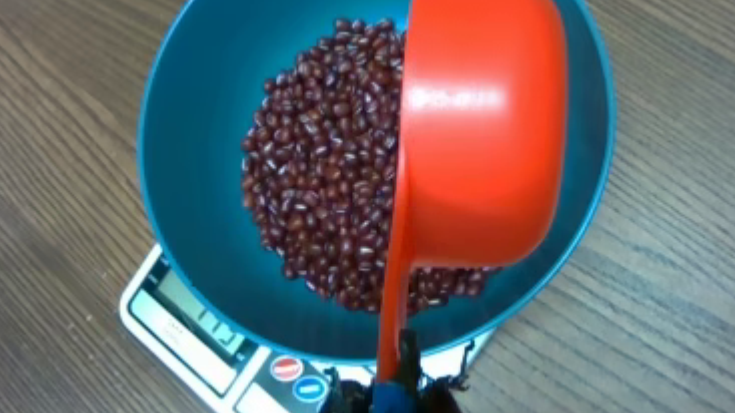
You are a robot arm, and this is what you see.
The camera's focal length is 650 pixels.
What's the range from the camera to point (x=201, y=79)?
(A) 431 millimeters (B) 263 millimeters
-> (B) 263 millimeters
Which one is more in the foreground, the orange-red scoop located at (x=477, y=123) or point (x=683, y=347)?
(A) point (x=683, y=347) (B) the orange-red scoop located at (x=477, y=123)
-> (B) the orange-red scoop located at (x=477, y=123)
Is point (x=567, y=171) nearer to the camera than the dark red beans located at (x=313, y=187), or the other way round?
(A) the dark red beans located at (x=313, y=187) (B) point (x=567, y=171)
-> (B) point (x=567, y=171)
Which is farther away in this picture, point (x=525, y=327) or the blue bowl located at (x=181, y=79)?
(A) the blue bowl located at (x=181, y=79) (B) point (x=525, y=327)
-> (B) point (x=525, y=327)
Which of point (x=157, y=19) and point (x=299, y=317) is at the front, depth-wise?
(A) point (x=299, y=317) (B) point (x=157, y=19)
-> (A) point (x=299, y=317)
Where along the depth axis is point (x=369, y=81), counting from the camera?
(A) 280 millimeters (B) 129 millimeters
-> (A) 280 millimeters
